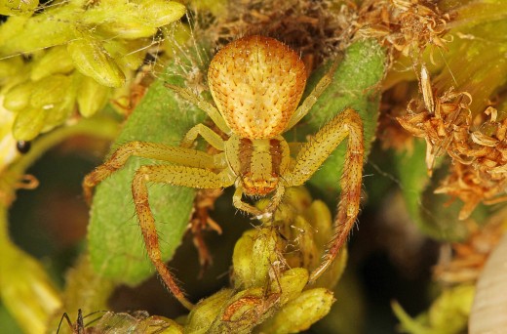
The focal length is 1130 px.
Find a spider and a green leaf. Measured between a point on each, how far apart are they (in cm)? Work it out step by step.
Spider: at (249, 145), depth ≈ 5.3 cm
Green leaf: at (164, 199), depth ≈ 5.1 cm
Offset across the image ≈ 0.5 cm
Depth offset = 5.3 - 5.1 = 0.2 cm
Straight-line distance = √(offset across the image² + depth offset²) = √(0.5² + 0.2²) = 0.5 cm
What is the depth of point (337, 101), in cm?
5.0
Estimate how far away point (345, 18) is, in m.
0.050
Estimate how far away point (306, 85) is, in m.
0.051
